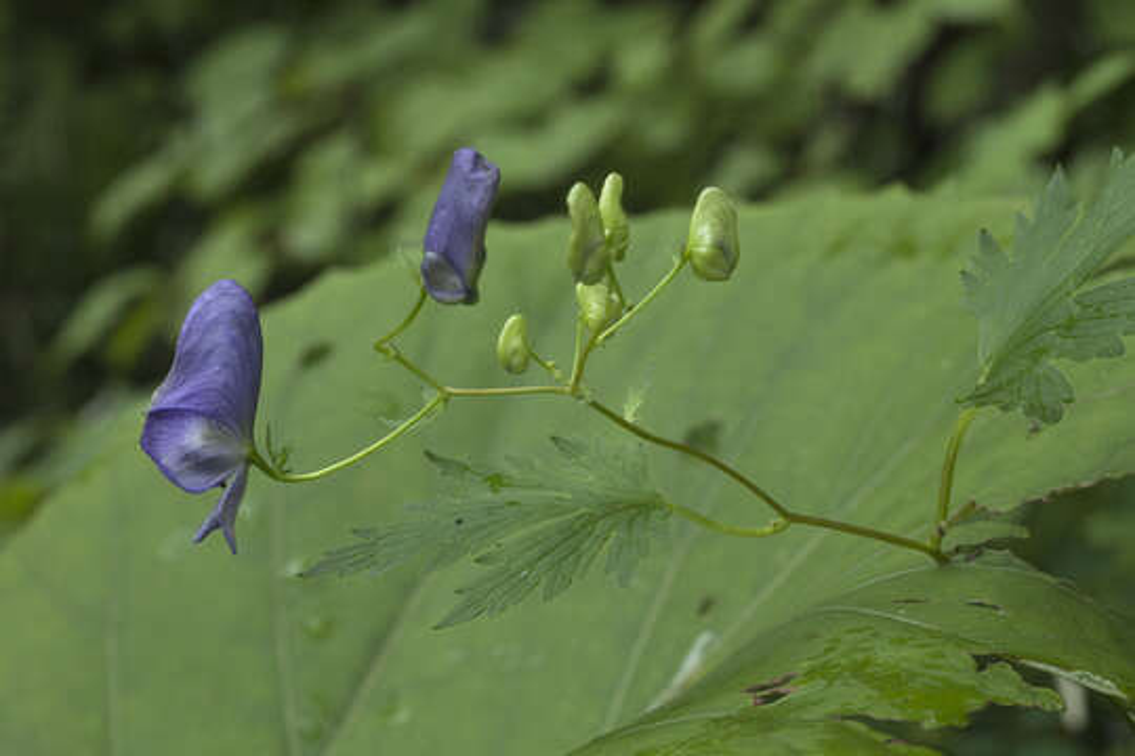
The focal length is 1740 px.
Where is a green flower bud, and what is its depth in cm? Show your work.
Location: (585, 236)
Edge pixels: (579, 181), (589, 284)
Apparent size = √((589 - 579)² + (284 - 181)²) = 103 px
Real size ≈ 1.3 cm
Distance from the camera = focal length × real size / apparent size = 1740 × 1.3 / 103 = 22.0 cm
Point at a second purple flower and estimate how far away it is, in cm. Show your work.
Location: (459, 229)
Edge pixels: (444, 303), (473, 150)
Apparent size = √((473 - 444)² + (303 - 150)²) = 156 px
Real size ≈ 2.0 cm
Distance from the camera = focal length × real size / apparent size = 1740 × 2.0 / 156 = 22.3 cm
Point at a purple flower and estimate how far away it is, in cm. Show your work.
Location: (211, 404)
Edge pixels: (196, 540), (223, 282)
Apparent size = √((223 - 196)² + (540 - 282)²) = 259 px
Real size ≈ 3.2 cm
Distance from the camera = focal length × real size / apparent size = 1740 × 3.2 / 259 = 21.5 cm
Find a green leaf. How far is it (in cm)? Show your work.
Location: (522, 526)
Edge pixels: (307, 572), (661, 496)
Apparent size = √((661 - 307)² + (572 - 496)²) = 362 px
Real size ≈ 4.4 cm
Distance from the camera = focal length × real size / apparent size = 1740 × 4.4 / 362 = 21.1 cm
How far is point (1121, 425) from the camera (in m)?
0.248
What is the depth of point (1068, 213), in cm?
21.2
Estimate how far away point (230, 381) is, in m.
0.212
